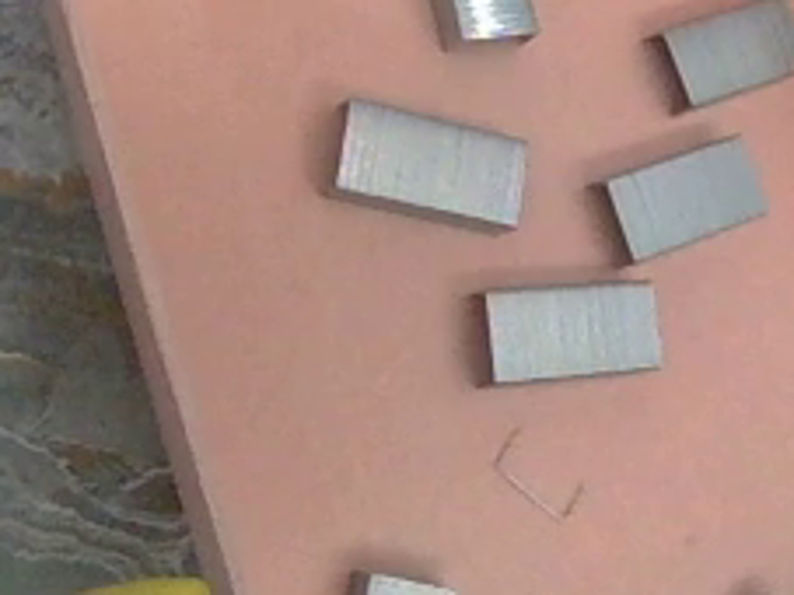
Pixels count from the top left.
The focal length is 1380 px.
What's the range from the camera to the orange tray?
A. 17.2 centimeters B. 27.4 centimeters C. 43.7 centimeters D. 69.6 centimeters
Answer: A
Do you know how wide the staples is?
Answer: 1.2 centimeters
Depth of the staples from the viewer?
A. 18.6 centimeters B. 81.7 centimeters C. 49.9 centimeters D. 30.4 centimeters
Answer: A
